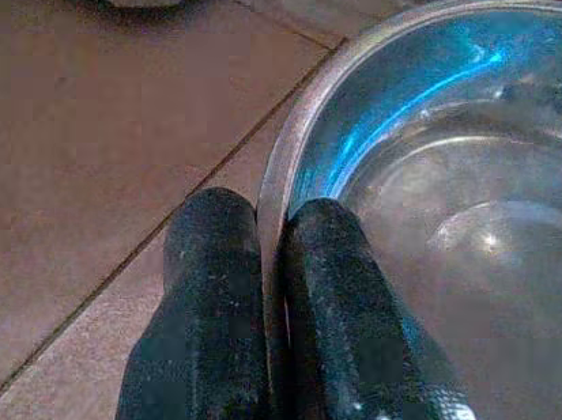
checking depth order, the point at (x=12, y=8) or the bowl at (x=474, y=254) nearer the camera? the bowl at (x=474, y=254)
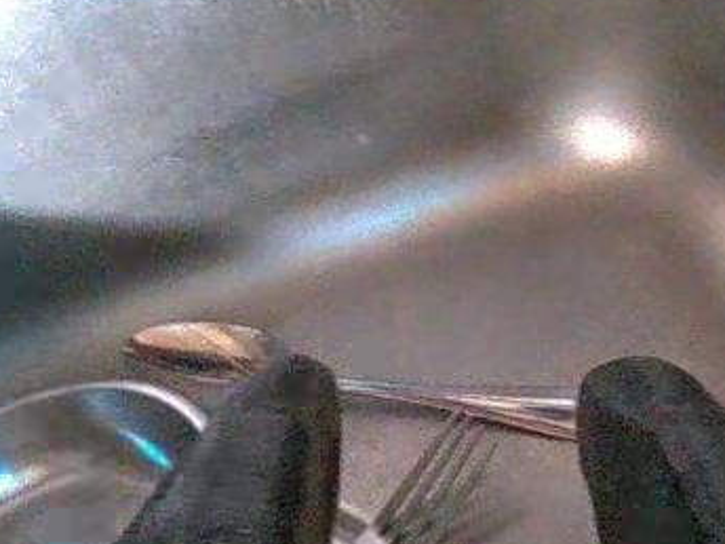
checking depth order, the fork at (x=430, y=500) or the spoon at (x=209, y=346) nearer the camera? the fork
